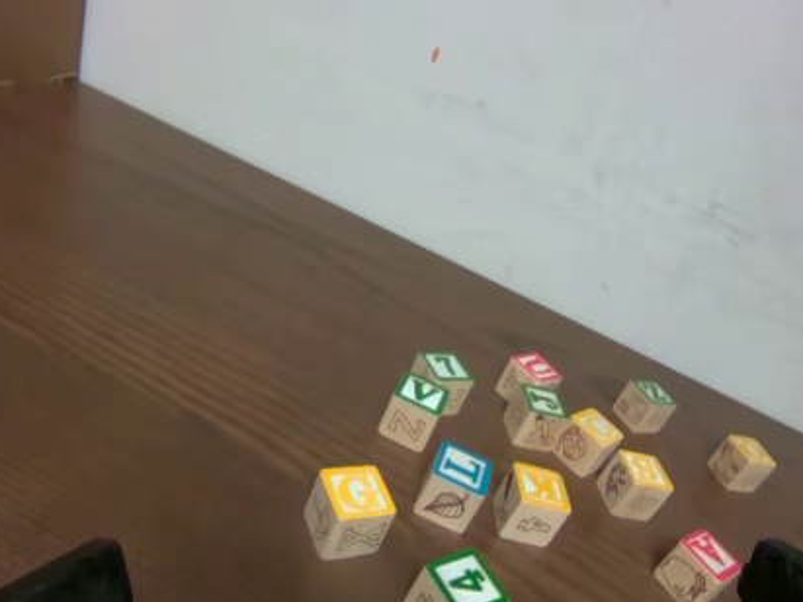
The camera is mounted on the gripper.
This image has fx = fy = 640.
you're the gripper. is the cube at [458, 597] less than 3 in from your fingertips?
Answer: No.
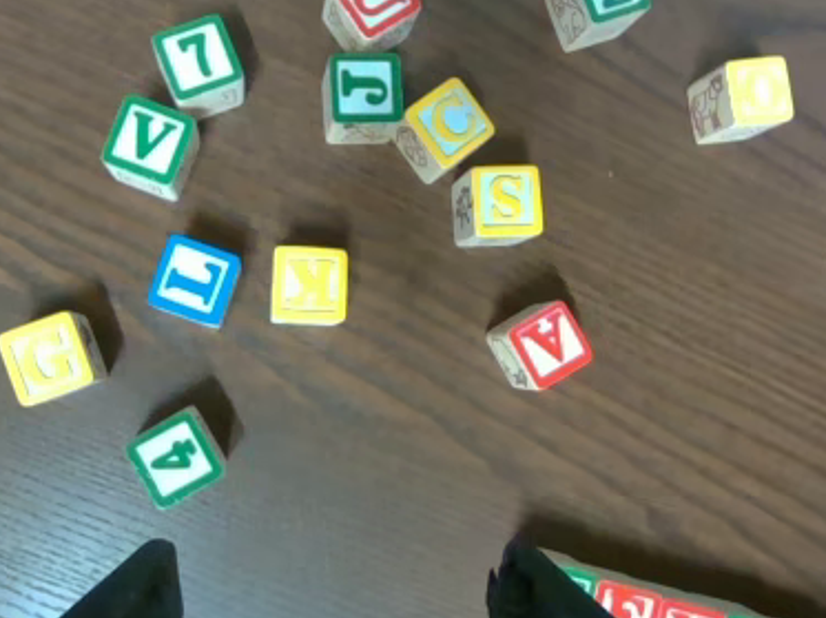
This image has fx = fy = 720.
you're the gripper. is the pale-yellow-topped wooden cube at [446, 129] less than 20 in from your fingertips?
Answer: Yes.
